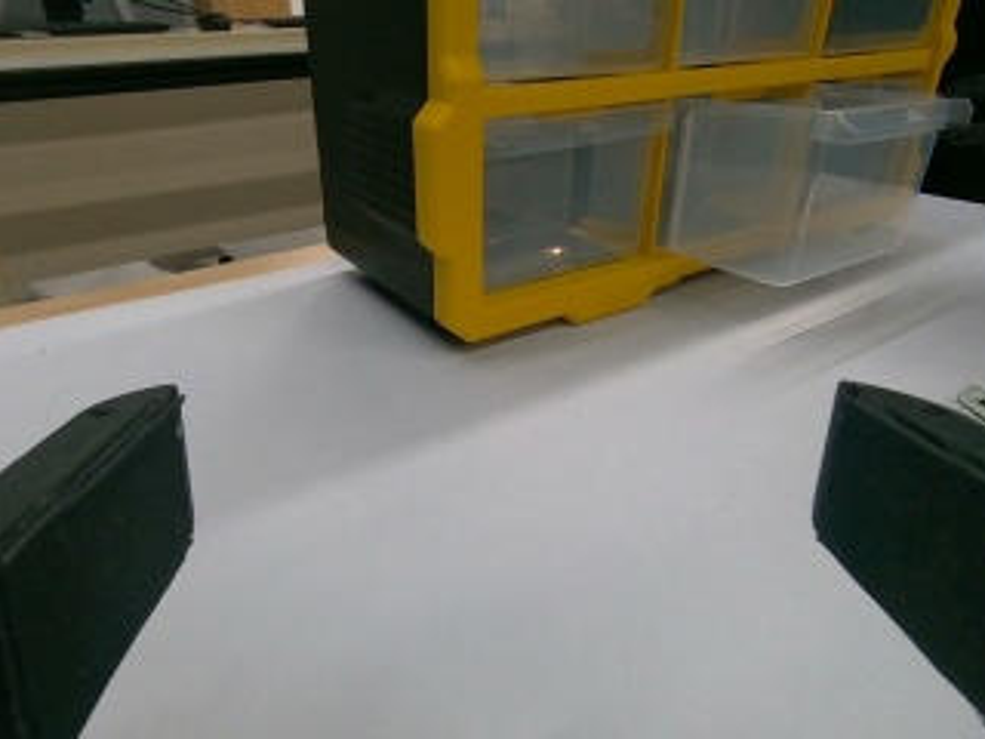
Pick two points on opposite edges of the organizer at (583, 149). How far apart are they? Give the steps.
Real span ≈ 31.8 cm
Opposite edges: (321, 170), (921, 170)
Apparent span = 921 − 321 = 600 px
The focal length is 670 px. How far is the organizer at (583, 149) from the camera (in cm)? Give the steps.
Depth = focal length × real span / apparent span = 670 × 31.8 / 600 = 35.5 cm
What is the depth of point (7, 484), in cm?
6.6
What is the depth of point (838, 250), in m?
0.324
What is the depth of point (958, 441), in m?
0.073
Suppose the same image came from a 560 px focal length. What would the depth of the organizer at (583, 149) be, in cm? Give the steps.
Depth = focal length × real span / apparent span = 560 × 31.8 / 600 = 29.7 cm
